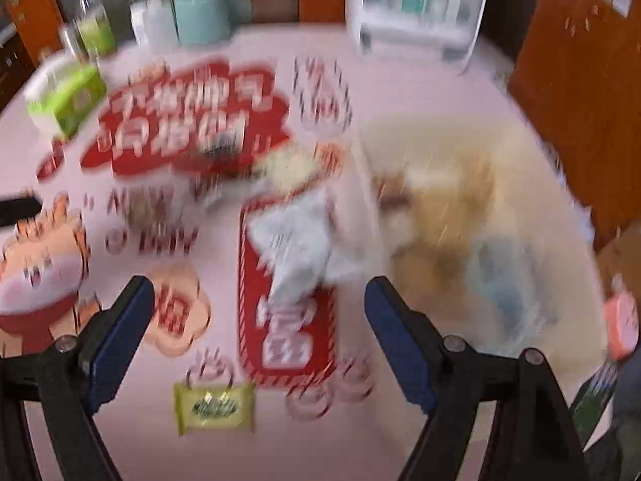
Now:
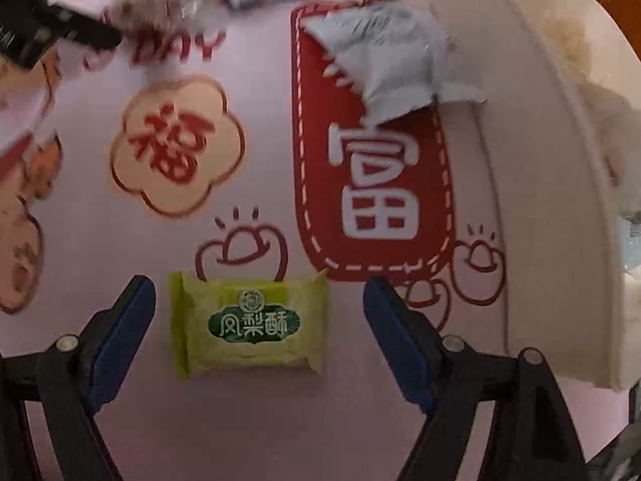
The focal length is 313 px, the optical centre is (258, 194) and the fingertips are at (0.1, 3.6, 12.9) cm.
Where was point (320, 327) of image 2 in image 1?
[251, 412]
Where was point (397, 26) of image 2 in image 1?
[296, 238]
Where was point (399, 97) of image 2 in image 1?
[294, 288]
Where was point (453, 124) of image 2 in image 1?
[343, 287]
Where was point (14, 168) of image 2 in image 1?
[68, 314]
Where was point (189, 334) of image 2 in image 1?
[183, 414]
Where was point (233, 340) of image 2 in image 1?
[204, 418]
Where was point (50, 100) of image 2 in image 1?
[85, 268]
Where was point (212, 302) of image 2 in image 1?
[194, 399]
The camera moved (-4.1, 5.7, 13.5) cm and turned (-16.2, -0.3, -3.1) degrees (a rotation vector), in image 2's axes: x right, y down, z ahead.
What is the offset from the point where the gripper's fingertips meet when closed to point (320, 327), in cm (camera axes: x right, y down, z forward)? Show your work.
In image 1: (251, 412)
Lens distortion: too large to triangulate
Depth by eye ≈ 12.7 cm
Right of the camera ≈ 2.7 cm
Down from the camera ≈ 5.8 cm
From the fingertips = (right, down, depth) − fingertips = (2.7, 5.8, 12.7) − (0.1, 3.6, 12.9) = (2.6, 2.2, -0.2) cm
Between the fingers? no
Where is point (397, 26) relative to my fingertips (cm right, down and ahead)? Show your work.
In image 1: (296, 238)
Lens distortion: too large to triangulate
Depth by eye ≈ 13.7 cm
Right of the camera ≈ 7.4 cm
Down from the camera ≈ -8.9 cm
From the fingertips = (right, down, depth) − fingertips = (7.4, -8.9, 13.7) − (0.1, 3.6, 12.9) = (7.3, -12.5, 0.8) cm
Between the fingers? no
